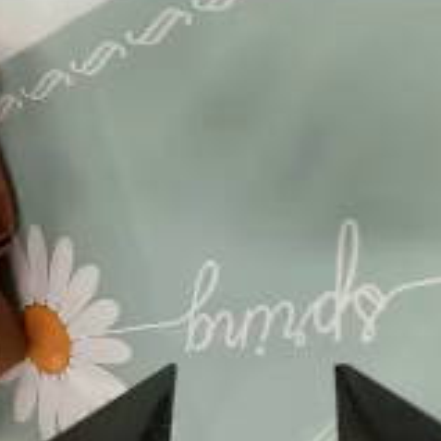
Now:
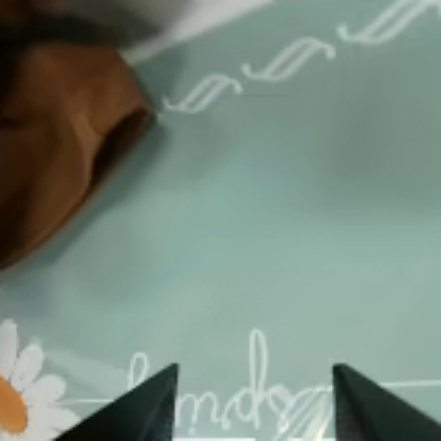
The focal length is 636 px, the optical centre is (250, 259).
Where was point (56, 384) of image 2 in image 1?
[109, 310]
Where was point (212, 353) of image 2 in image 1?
[292, 255]
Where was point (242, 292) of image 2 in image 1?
[335, 178]
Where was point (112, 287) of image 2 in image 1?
[185, 188]
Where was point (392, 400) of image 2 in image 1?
on the gripper
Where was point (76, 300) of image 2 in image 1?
[142, 209]
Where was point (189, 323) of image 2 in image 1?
[270, 221]
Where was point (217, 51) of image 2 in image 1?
out of view
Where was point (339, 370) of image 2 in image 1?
on the gripper
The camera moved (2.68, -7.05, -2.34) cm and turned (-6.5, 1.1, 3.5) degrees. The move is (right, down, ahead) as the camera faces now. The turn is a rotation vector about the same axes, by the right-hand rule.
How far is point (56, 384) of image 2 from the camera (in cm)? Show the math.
In image 1: (109, 310)
Lens distortion: small
With the camera's turn undone = (109, 310) rotated by (6.5, -1.1, -3.5) degrees = (98, 247)
Parallax in y = 247 − 384 = -137 px
Pixels from centre = 247 − 259 = -12 px
Depth = (focal length × move down − pixels from centre × move ahead) ÷ parallax = (636 × (-7.05) − (-12) × (-2.34)) ÷ (-137) = (-4483.8 − 28.08) ÷ (-137) = -4511.88 ÷ (-137) = 32.9 cm
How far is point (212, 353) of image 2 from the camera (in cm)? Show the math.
In image 1: (292, 255)
Lens distortion: small
With the camera's turn undone = (292, 255) rotated by (6.5, -1.1, -3.5) degrees = (277, 180)
Parallax in y = 180 − 353 = -173 px
Pixels from centre = 180 − 259 = -79 px
Depth = (focal length × move down − pixels from centre × move ahead) ÷ parallax = (636 × (-7.05) − (-79) × (-2.34)) ÷ (-173) = (-4483.8 − 184.86) ÷ (-173) = -4668.66 ÷ (-173) = 27.0 cm
